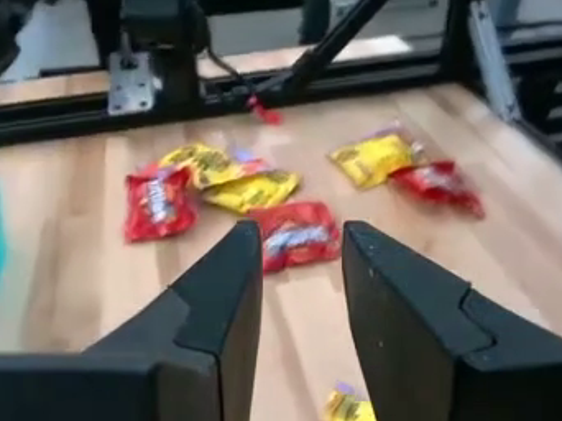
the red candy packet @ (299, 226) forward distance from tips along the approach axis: 0.309 metres
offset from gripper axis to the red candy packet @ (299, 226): right 0.027 metres and down 0.161 metres
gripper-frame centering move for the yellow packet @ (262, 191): left 0.004 metres and down 0.152 metres
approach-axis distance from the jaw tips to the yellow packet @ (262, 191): 0.359 metres
